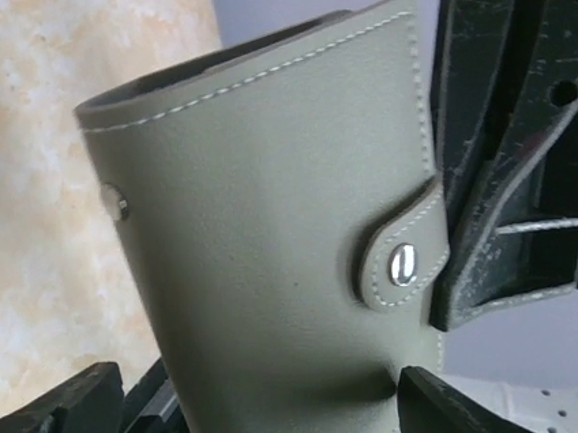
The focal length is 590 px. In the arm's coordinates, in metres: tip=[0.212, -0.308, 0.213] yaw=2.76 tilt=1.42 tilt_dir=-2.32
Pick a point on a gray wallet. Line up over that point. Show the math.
Gray wallet: at (263, 145)
Spot straight below the gripper: (255, 381)
Gap right in the picture ≈ -0.053 m
Gap up in the picture ≈ 0.032 m
Picture right, in the arm's axes = (cos(yaw), sin(yaw)) = (cos(2.76), sin(2.76)) = (-0.928, 0.372)
Picture up, in the arm's axes = (-sin(yaw), cos(yaw)) = (-0.372, -0.928)
Move = gap right × picture right + gap up × picture up = -0.053 × (-0.928, 0.372) + 0.032 × (-0.372, -0.928) = (0.037, -0.049) m
Goal = tip + move = (0.212, -0.308) + (0.037, -0.049) = (0.249, -0.357) m
Distance to move = √(0.037² + (-0.049)²) = 0.061 m
Lined up already (within 0.02 m)? 0.061 ≥ 0.02, so no
